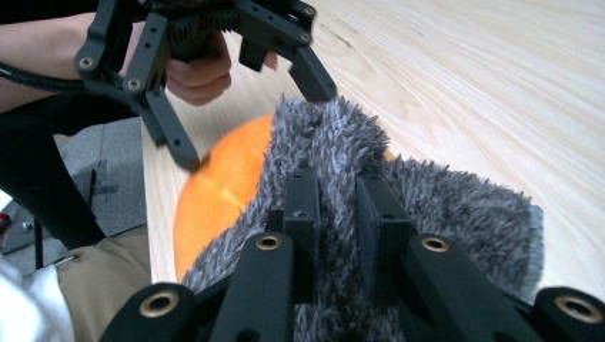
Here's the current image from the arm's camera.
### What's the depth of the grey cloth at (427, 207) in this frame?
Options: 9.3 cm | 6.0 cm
9.3 cm

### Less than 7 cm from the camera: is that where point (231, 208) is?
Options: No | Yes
No

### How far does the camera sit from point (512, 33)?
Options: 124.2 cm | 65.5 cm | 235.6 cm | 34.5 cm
34.5 cm

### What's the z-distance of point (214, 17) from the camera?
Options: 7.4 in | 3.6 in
7.4 in

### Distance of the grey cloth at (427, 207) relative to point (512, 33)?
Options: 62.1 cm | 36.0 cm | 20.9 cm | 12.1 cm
36.0 cm

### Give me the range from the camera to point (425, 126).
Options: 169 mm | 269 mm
269 mm

